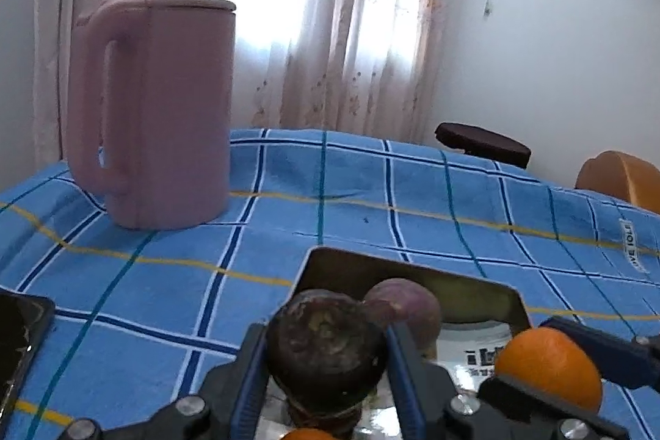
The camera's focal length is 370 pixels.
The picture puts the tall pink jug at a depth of 27.8 centimetres.
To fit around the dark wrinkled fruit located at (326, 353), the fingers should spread 3.4 centimetres.
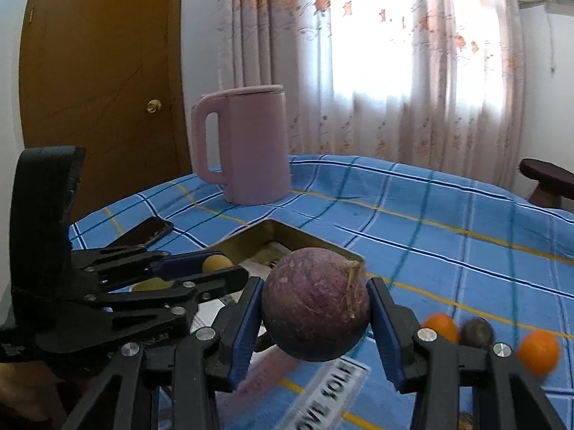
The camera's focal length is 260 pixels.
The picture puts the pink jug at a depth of 42.4 centimetres.
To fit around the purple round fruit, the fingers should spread 4.2 centimetres.
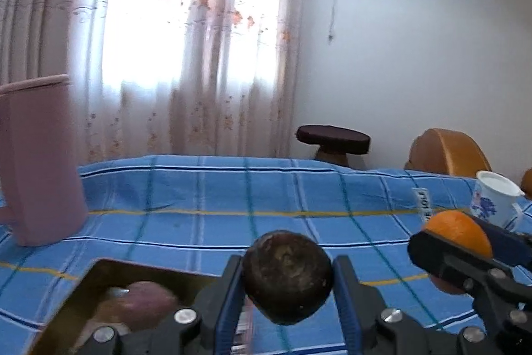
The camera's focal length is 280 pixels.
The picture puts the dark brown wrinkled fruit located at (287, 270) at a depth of 10.5 centimetres.
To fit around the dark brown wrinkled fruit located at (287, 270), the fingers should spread 3.7 centimetres.
